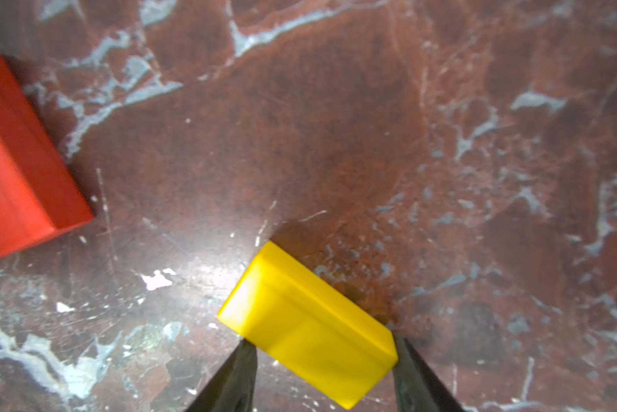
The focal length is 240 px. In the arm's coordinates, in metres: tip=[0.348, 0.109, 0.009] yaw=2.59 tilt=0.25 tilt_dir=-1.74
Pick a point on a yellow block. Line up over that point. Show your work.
Yellow block: at (284, 309)
Going straight down, the gripper lands at: (323, 345)
Gap right in the image ≈ -0.011 m
Gap up in the image ≈ 0.022 m
Image right, in the arm's axes = (cos(yaw), sin(yaw)) = (cos(2.59), sin(2.59)) = (-0.852, 0.524)
Image up, in the arm's axes = (-sin(yaw), cos(yaw)) = (-0.524, -0.852)
Move = gap right · image right + gap up · image up = -0.011 · (-0.852, 0.524) + 0.022 · (-0.524, -0.852) = (-0.002, -0.025) m
New position = tip + move = (0.348, 0.109) + (-0.002, -0.025) = (0.346, 0.084) m
Length of the move = √((-0.002)² + (-0.025)²) = 0.025 m
Lined up before moving (within 0.02 m)? 0.025 ≥ 0.02, so no
